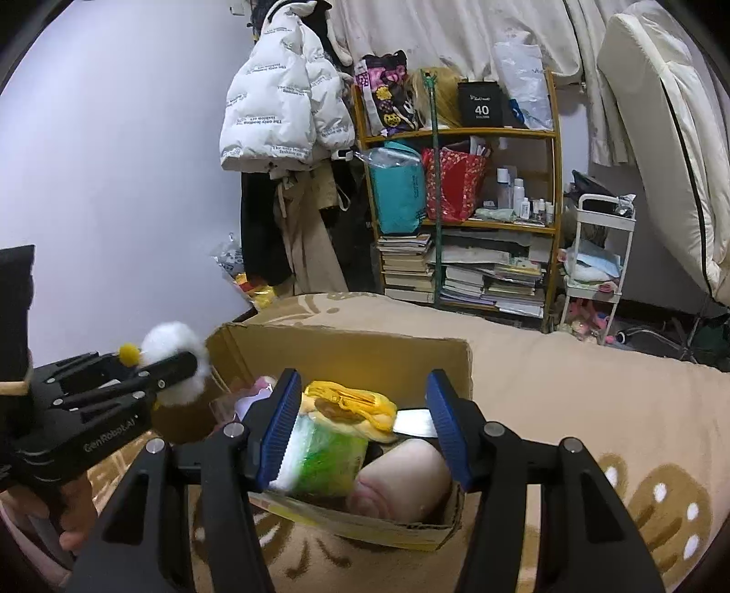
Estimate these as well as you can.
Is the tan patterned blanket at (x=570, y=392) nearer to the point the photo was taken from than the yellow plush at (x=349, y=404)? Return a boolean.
False
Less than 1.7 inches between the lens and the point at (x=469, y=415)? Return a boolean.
False
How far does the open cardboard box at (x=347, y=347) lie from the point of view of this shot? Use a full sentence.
From the viewpoint of this photo, the open cardboard box at (x=347, y=347) is 9.6 inches away.
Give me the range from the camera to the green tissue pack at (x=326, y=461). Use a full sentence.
The depth of the green tissue pack at (x=326, y=461) is 6.4 inches.
